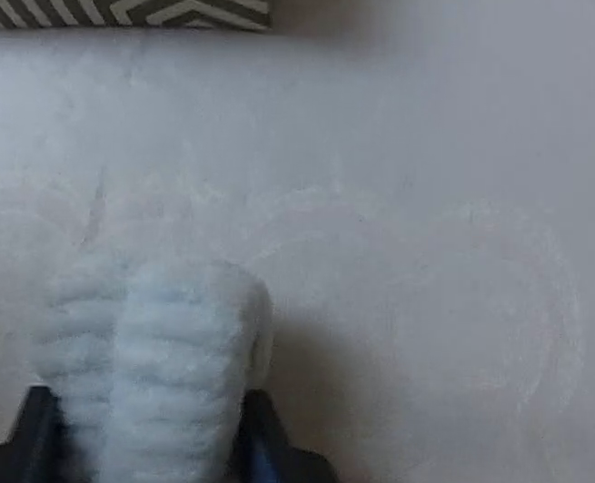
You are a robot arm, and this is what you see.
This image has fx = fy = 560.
**What's nearer the camera in this picture, the spot at pixel [26, 440] or the spot at pixel [131, 7]? Answer in a sentence.**
Between the spot at pixel [26, 440] and the spot at pixel [131, 7], the one that comes first in depth is the spot at pixel [26, 440].

**Can you tell if the spot at pixel [465, 344] is closer to the camera than the spot at pixel [536, 88]?**
yes

**Estimate depth: the spot at pixel [410, 314]. Answer in mm. Answer in a sentence.**
The camera depth at the spot at pixel [410, 314] is 141 mm.

**Please tell me the depth of the spot at pixel [322, 283] as seen from the camera. Answer in mm. Answer in a sentence.**
The distance from the camera to the spot at pixel [322, 283] is 143 mm.

**So how far away from us is the spot at pixel [375, 22] in this picture? Answer in mm. Answer in a sentence.**
The distance between the lens and the spot at pixel [375, 22] is 177 mm.

**I'm wondering how far the spot at pixel [410, 314] is from the spot at pixel [322, 283]. Answer in mm. Answer in a sentence.**
Measured in 3D, the distance from the spot at pixel [322, 283] to the spot at pixel [410, 314] is 24 mm.

